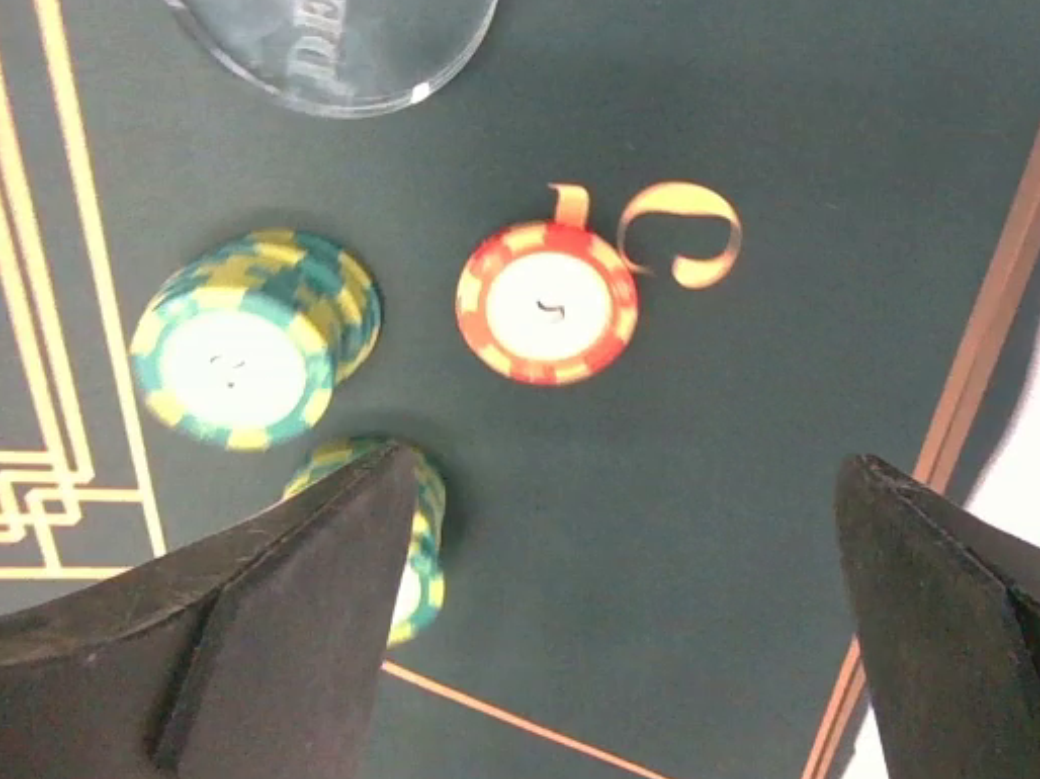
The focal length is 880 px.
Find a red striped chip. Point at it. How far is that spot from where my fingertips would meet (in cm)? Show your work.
Where the fingertips would meet: pixel (621, 462), depth ≈ 14.9 cm
Red striped chip: pixel (547, 300), depth ≈ 19.9 cm
Forward = object depth - fingertip depth = 19.9 - 14.9 = 5.0 cm
Right of the fingertips ≈ -1.8 cm
Down from the fingertips ≈ -3.0 cm
Straight-line distance = sqrt(forward^2 + right^2 + down^2) = sqrt(5.0^2 + (-1.8)^2 + (-3.0)^2) = 6.1 cm
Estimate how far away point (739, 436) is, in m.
0.240
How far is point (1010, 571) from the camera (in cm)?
9.1
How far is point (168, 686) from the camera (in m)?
0.072
